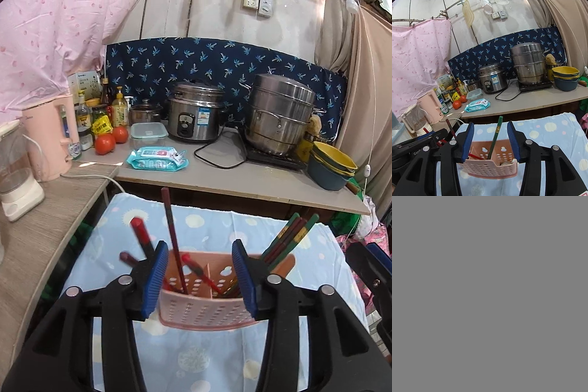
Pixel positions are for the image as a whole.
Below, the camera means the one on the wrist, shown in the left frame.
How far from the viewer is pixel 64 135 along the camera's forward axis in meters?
0.436

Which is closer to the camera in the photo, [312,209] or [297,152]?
[312,209]

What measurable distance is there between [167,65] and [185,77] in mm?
126

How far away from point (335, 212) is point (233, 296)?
0.850 m

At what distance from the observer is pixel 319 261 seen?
392 mm

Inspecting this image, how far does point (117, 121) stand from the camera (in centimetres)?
82.6

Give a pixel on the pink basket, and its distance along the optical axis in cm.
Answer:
(205, 313), 20.5 cm

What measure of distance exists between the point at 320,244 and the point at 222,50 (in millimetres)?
980

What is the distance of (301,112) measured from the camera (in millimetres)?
583

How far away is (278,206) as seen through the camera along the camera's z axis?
2.258 feet

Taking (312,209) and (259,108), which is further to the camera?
(312,209)

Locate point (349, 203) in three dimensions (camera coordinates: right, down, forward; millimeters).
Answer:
(660, 35, 598)

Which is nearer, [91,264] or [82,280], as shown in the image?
[82,280]

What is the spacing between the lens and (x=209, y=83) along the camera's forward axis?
87.6 cm

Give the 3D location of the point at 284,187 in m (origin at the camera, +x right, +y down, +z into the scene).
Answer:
(0.322, -0.032, 0.617)

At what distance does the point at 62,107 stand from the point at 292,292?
2.009 feet

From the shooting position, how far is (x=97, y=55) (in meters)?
0.705

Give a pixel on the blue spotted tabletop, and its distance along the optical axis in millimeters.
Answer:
[329,270], 367 millimeters

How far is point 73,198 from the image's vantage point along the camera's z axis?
0.406 meters
